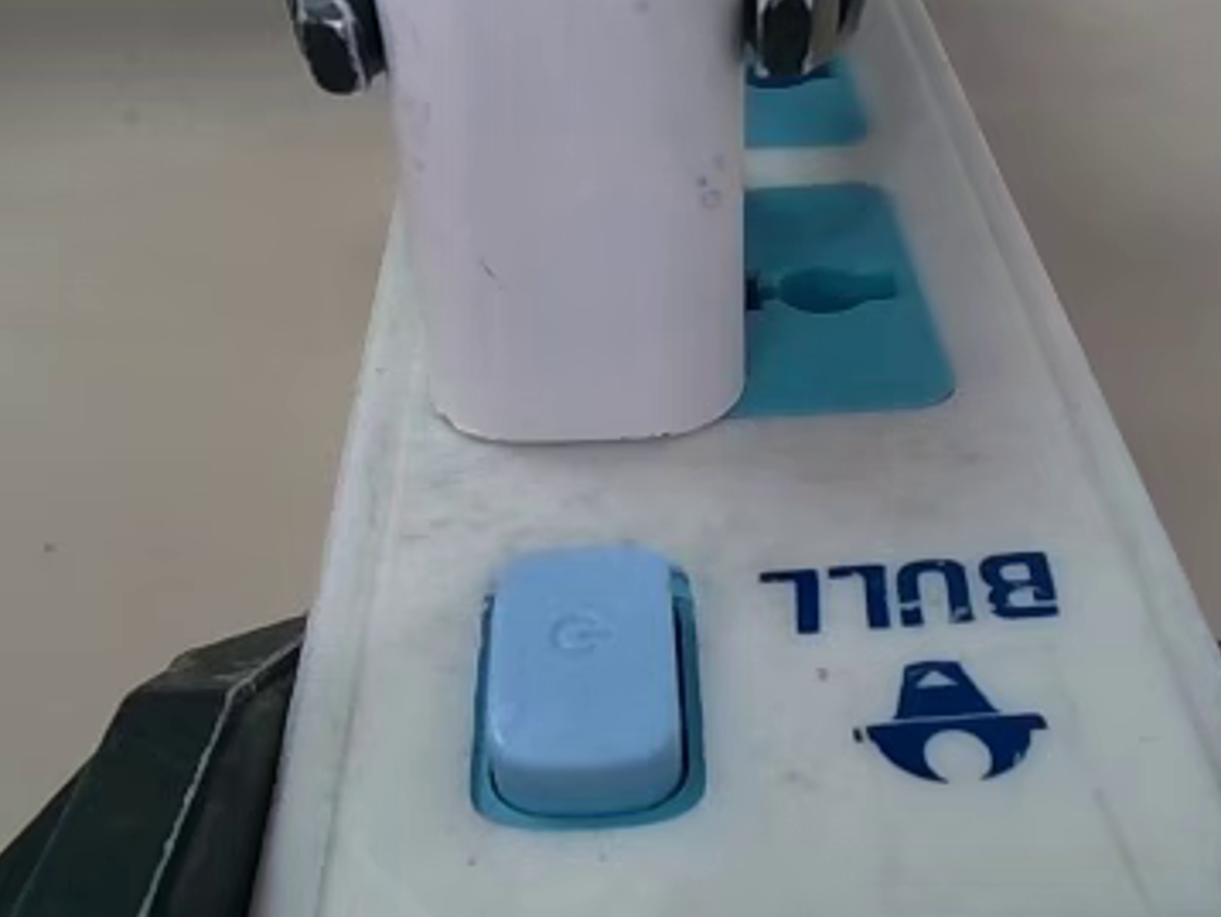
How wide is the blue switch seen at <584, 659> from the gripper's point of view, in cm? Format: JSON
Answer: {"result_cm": 1.1}
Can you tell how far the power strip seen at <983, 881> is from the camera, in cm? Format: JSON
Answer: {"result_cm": 6.7}
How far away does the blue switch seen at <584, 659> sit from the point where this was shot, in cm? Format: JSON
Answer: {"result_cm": 7.5}
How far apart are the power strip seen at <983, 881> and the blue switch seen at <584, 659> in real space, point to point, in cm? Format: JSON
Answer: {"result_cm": 2.4}
